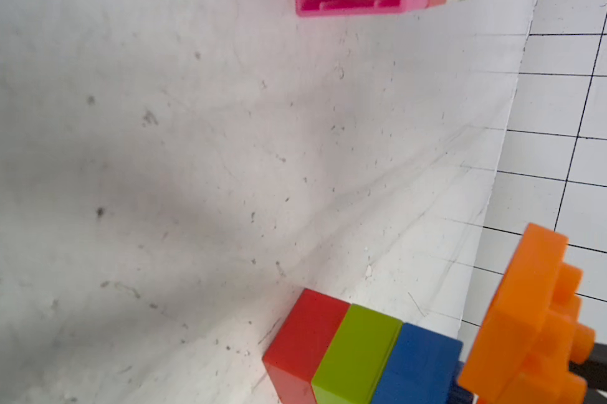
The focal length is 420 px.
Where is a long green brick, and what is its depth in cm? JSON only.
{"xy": [344, 380], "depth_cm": 13.0}
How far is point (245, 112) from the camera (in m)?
0.107
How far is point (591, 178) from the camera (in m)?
0.584
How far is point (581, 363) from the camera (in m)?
0.120
